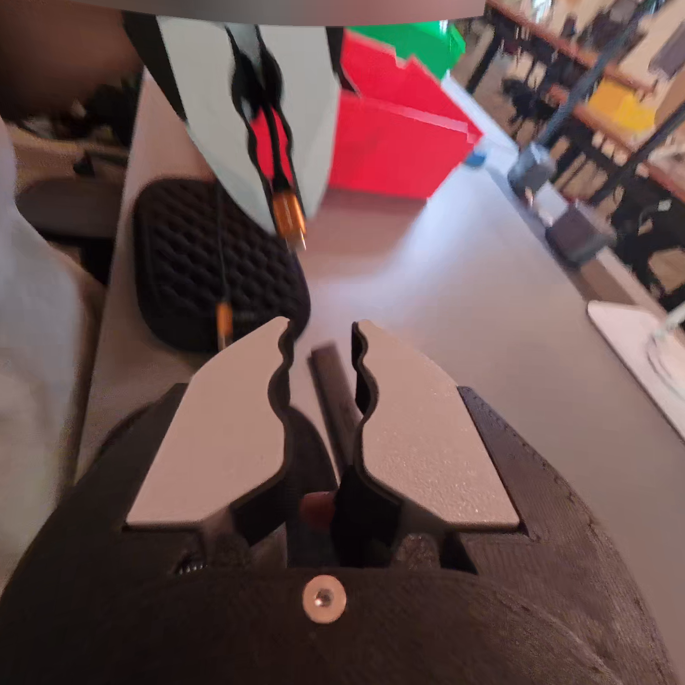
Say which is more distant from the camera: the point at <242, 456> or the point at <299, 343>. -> Farther: the point at <299, 343>
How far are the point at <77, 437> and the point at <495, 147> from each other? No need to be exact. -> Straight line: 0.90 meters.
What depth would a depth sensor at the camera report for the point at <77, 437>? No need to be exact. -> That's 0.20 meters.
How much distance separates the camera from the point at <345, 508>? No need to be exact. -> About 0.20 meters.
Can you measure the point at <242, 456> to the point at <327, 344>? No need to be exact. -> Close to 0.21 meters.
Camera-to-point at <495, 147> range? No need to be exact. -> Roughly 0.81 meters from the viewpoint.
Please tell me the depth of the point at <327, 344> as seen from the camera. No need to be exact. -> It's about 0.29 meters away.
